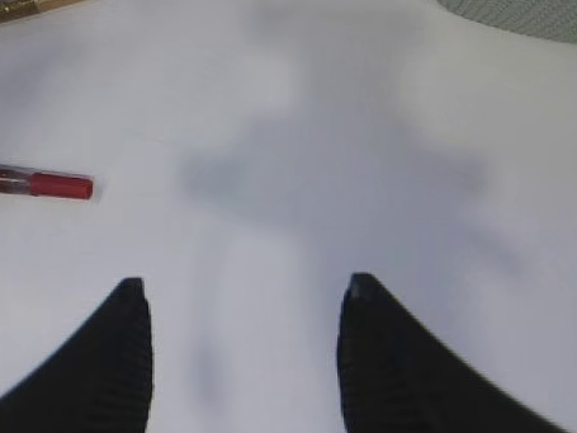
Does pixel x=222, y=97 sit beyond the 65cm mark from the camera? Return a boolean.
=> False
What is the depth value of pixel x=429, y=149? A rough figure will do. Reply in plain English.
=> That's 36cm.
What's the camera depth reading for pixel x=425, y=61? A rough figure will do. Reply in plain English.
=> Around 37cm.
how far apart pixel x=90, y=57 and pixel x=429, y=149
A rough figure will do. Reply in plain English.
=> Roughly 21cm.
